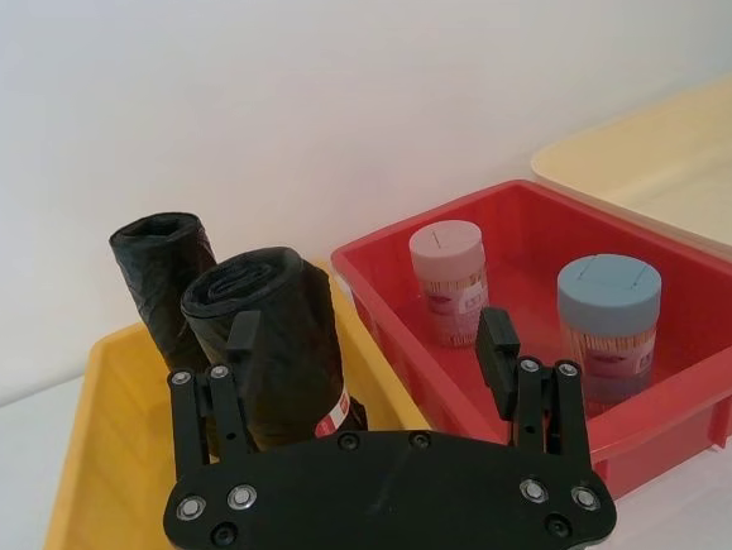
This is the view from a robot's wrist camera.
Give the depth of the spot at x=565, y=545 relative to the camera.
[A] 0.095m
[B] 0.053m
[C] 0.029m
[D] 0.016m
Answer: A
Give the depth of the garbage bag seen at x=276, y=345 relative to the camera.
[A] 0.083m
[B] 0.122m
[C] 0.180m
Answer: C
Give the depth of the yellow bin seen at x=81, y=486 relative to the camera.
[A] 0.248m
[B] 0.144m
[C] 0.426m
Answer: A
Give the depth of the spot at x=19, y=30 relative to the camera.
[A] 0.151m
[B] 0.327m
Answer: B
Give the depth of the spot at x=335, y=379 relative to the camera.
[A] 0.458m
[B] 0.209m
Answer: B
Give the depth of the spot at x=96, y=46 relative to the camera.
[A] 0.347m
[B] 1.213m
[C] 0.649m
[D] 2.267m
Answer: A
